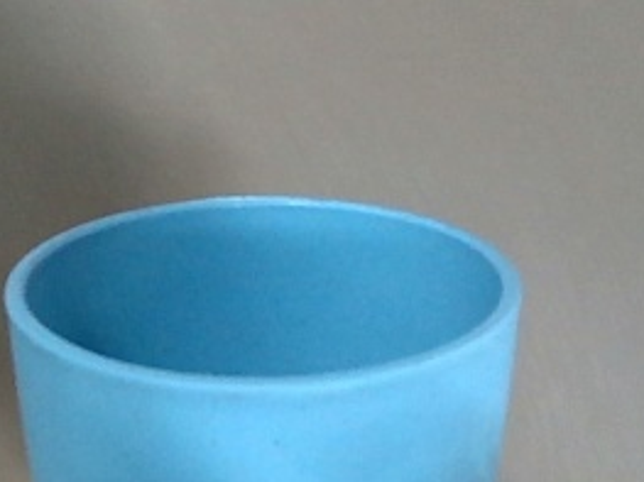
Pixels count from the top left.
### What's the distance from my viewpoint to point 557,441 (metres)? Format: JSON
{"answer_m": 0.308}

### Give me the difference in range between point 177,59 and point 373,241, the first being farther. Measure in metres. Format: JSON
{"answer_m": 0.118}

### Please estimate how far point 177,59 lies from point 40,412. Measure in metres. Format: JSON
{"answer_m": 0.182}

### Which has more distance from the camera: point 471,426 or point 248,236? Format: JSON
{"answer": "point 248,236"}

